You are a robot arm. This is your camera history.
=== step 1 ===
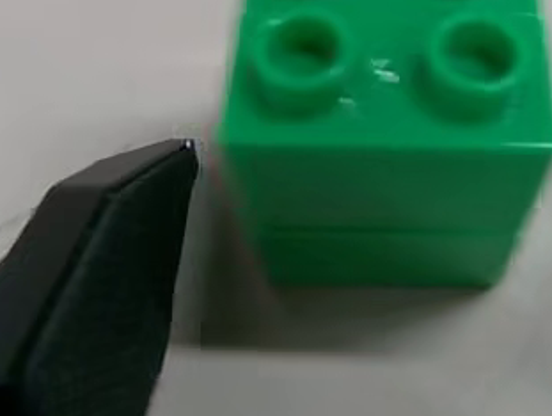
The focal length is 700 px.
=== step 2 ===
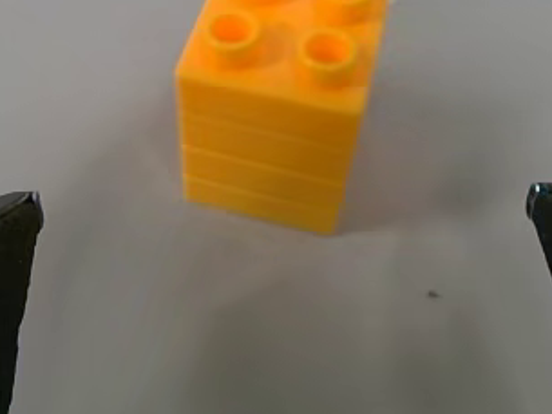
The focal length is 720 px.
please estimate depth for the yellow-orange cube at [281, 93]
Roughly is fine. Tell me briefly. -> Looks like 12 cm.
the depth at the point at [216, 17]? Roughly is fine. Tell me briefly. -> 12 cm, roughly.
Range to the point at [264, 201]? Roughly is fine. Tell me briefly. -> 14 cm or so.
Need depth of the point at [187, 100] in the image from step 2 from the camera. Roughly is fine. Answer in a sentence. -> The depth is 13 cm.
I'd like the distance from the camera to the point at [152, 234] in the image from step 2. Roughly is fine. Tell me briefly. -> 15 cm from the camera.
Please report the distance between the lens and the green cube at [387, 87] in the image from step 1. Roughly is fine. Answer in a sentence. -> It's about 7 cm away.
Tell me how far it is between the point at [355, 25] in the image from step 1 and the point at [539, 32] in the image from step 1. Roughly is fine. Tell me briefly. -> Around 2 cm.
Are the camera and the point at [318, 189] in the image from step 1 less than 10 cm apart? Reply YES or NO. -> YES.
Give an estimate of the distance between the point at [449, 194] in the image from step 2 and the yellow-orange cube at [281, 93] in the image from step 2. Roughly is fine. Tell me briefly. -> roughly 5 cm
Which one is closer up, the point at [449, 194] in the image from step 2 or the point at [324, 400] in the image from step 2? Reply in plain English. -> The point at [324, 400] in the image from step 2, it seems.
